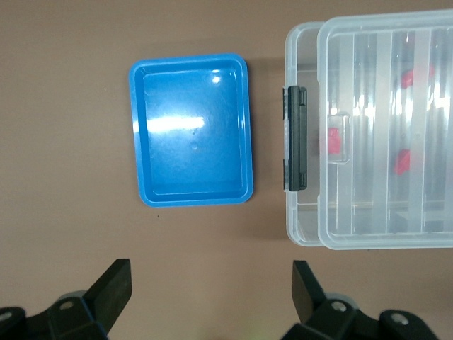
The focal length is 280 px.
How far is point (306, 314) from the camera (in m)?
0.12
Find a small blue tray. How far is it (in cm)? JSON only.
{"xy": [189, 100], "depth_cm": 63.3}
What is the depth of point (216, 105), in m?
0.63
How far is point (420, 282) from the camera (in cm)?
66.8
